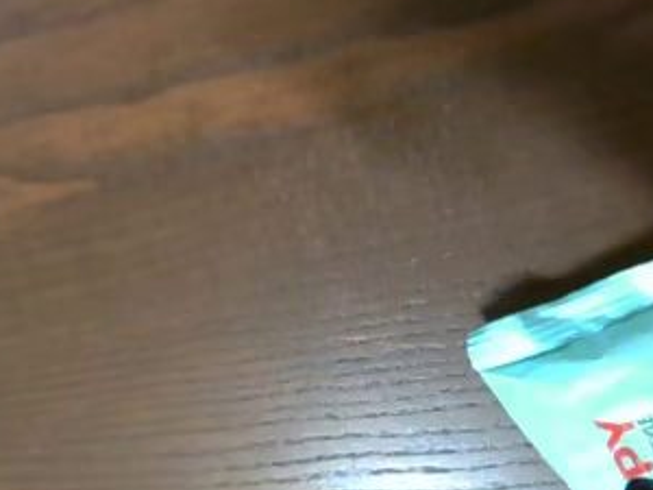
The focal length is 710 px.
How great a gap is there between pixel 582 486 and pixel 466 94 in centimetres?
9.1

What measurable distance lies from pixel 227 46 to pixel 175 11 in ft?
0.063

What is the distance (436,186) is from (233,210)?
55 millimetres

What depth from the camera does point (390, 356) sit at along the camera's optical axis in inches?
7.21

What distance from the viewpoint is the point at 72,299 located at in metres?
0.213

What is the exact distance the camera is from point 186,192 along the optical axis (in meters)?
0.198

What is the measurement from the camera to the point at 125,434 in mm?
211

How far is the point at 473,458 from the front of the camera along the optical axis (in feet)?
0.585

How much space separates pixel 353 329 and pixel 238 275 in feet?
0.116

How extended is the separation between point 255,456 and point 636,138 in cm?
12.5

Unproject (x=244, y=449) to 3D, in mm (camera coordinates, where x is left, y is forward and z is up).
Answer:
(24, 198, -59)

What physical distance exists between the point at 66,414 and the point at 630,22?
18.8 centimetres

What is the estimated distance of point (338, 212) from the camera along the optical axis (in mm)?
185

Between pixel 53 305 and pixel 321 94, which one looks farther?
pixel 53 305

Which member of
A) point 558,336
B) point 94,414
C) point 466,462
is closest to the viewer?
point 558,336

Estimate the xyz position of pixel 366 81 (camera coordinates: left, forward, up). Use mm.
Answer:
(-9, 180, 40)

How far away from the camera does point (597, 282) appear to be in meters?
0.159

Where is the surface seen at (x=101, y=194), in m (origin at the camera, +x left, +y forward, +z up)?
(0.068, 0.207, 0.015)

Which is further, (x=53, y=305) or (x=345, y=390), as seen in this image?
(x=53, y=305)

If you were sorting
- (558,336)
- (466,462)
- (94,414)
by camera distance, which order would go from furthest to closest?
1. (94,414)
2. (466,462)
3. (558,336)

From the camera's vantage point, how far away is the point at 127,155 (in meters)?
0.203

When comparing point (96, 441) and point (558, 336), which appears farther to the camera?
point (96, 441)

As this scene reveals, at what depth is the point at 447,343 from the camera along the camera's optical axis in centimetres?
17.9
